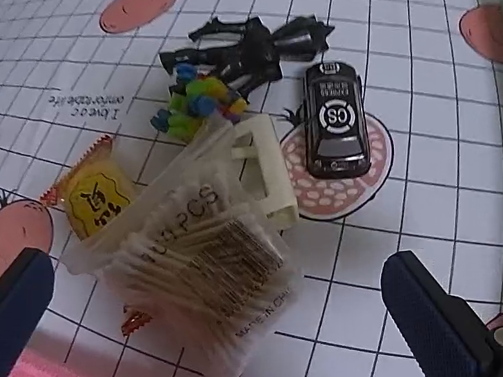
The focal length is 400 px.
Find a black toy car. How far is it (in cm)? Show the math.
Position in the image: (336, 120)
Opposite edges: (304, 121), (365, 119)
Size in the image = √((365 − 304)² + (121 − 119)²) = 61 px
True size ≈ 3.0 cm
Depth = focal length × true size ÷ size in the image = 400 × 3.0 ÷ 61 = 19.7 cm
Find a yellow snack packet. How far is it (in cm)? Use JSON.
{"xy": [95, 200], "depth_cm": 19.4}
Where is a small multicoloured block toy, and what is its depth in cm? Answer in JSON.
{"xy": [200, 100], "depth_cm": 18.9}
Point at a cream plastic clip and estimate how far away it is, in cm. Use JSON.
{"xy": [264, 170], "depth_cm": 17.7}
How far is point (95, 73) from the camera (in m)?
0.29
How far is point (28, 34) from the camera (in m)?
0.35
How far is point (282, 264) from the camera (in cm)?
14.3
